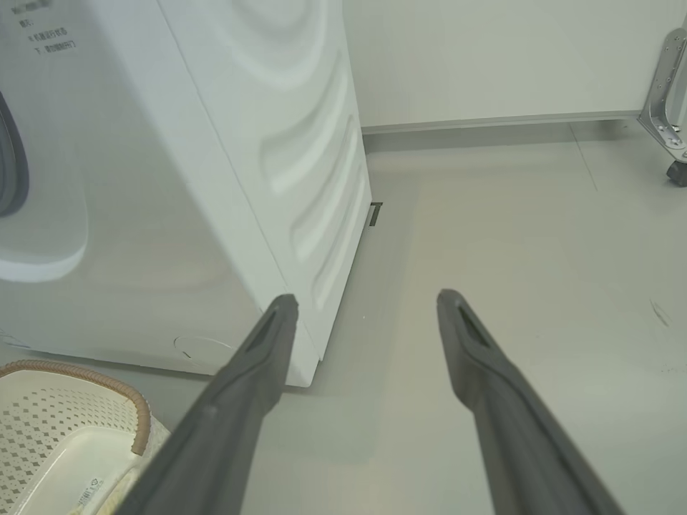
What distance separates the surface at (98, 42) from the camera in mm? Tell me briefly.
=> From the lens, the surface at (98, 42) is about 189 mm away.
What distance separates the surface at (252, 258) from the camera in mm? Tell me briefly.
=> From the lens, the surface at (252, 258) is about 333 mm away.
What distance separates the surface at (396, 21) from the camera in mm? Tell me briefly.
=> From the lens, the surface at (396, 21) is about 710 mm away.
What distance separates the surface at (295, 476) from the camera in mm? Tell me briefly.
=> From the lens, the surface at (295, 476) is about 421 mm away.
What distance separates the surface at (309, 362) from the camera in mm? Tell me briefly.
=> From the lens, the surface at (309, 362) is about 463 mm away.
